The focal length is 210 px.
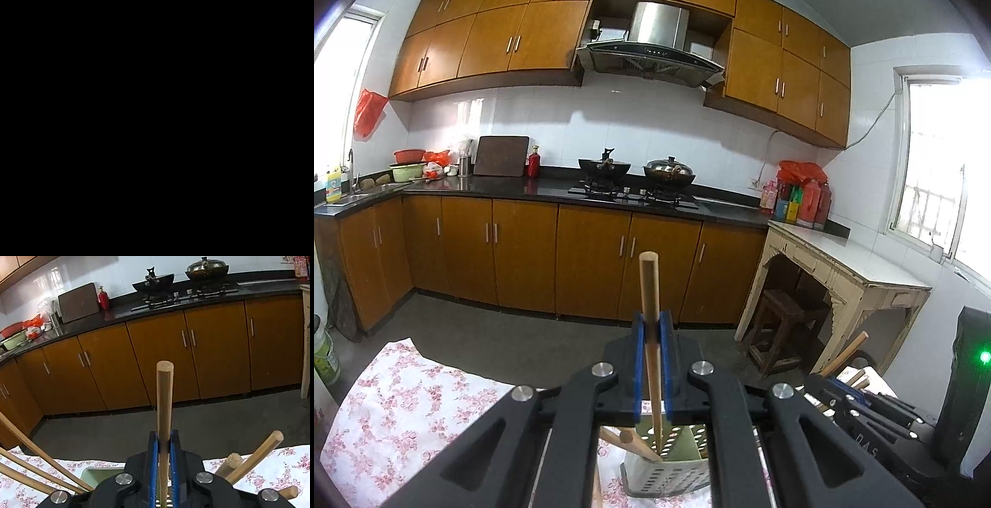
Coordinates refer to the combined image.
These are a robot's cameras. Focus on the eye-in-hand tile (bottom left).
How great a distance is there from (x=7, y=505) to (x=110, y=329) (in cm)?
119.3

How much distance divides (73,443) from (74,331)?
0.85 metres

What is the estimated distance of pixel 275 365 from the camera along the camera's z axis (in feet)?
4.23

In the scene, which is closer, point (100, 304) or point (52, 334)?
point (52, 334)

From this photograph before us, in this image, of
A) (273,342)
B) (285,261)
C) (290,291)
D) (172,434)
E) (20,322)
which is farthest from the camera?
(20,322)

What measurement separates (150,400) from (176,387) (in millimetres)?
229

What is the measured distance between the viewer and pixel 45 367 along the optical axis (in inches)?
63.01

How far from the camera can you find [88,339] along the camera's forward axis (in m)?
1.41

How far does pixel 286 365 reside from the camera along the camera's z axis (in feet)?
4.18

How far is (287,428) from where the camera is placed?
108.3 cm

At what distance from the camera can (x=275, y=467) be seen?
1.024ft

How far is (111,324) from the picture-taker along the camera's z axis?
4.378ft

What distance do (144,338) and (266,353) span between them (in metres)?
0.83

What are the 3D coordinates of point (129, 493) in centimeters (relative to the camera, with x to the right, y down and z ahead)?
(-1.1, 4.4, 7.4)

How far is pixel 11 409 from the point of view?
1.51 m

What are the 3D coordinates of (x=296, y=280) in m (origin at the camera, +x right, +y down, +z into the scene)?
(1.148, -0.843, 1.292)

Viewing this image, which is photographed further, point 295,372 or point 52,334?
point 52,334
